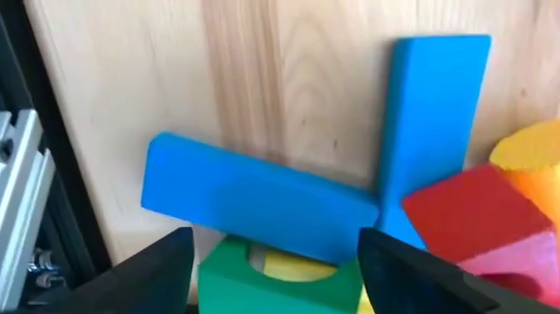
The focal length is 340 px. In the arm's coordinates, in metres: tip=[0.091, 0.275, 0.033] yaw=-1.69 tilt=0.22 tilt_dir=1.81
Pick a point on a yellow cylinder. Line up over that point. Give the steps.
Yellow cylinder: at (543, 170)
Where the gripper would land: (286, 213)
Offset right in the picture ≈ 0.074 m
Offset up in the picture ≈ 0.026 m
Picture right, in the arm's axes = (cos(yaw), sin(yaw)) = (cos(-1.69), sin(-1.69)) = (-0.119, -0.993)
Picture up, in the arm's axes = (-sin(yaw), cos(yaw)) = (0.993, -0.119)
Move = offset right · picture right + offset up · picture up = 0.074 · (-0.119, -0.993) + 0.026 · (0.993, -0.119) = (0.017, -0.077) m
New position = tip + move = (0.091, 0.275) + (0.017, -0.077) = (0.108, 0.198) m
Distance to move = √(0.017² + (-0.077)²) = 0.079 m
Already lined up (within 0.02 m)? 0.079 ≥ 0.02, so no
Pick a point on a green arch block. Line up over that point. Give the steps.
Green arch block: at (280, 299)
Where the gripper would land: (286, 213)
Offset right in the picture ≈ 0.001 m
Offset up in the picture ≈ -0.023 m
Picture right, in the arm's axes = (cos(yaw), sin(yaw)) = (cos(-1.69), sin(-1.69)) = (-0.119, -0.993)
Picture up, in the arm's axes = (-sin(yaw), cos(yaw)) = (0.993, -0.119)
Move = offset right · picture right + offset up · picture up = 0.001 · (-0.119, -0.993) + (-0.023) · (0.993, -0.119) = (-0.023, 0.002) m
New position = tip + move = (0.091, 0.275) + (-0.023, 0.002) = (0.068, 0.277) m
Distance to move = √((-0.023)² + 0.002²) = 0.023 m
Already lined up (within 0.02 m)? 0.023 ≥ 0.02, so no
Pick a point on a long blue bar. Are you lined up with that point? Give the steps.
Long blue bar: at (254, 212)
Where the gripper would land: (286, 213)
Offset right in the picture ≈ -0.012 m
Offset up in the picture ≈ 0.000 m
Picture right, in the arm's axes = (cos(yaw), sin(yaw)) = (cos(-1.69), sin(-1.69)) = (-0.119, -0.993)
Picture up, in the arm's axes = (-sin(yaw), cos(yaw)) = (0.993, -0.119)
Move = offset right · picture right + offset up · picture up = -0.012 · (-0.119, -0.993) + 0.000 · (0.993, -0.119) = (0.001, 0.012) m
New position = tip + move = (0.091, 0.275) + (0.001, 0.012) = (0.092, 0.287) m
Distance to move = √(0.001² + 0.012²) = 0.012 m
Lined up (within 0.02 m)? 0.012 < 0.02, so yes
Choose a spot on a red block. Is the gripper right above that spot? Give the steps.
Red block: at (480, 232)
Where the gripper would land: (286, 213)
Offset right in the picture ≈ 0.056 m
Offset up in the picture ≈ 0.011 m, ignoring height (the point only appears below the landing spot because of the viewpoint)
Picture right, in the arm's axes = (cos(yaw), sin(yaw)) = (cos(-1.69), sin(-1.69)) = (-0.119, -0.993)
Picture up, in the arm's axes = (-sin(yaw), cos(yaw)) = (0.993, -0.119)
Move = offset right · picture right + offset up · picture up = 0.056 · (-0.119, -0.993) + 0.011 · (0.993, -0.119) = (0.004, -0.057) m
New position = tip + move = (0.091, 0.275) + (0.004, -0.057) = (0.095, 0.218) m
Distance to move = √(0.004² + (-0.057)²) = 0.057 m
Lined up (within 0.02 m)? 0.057 ≥ 0.02, so no
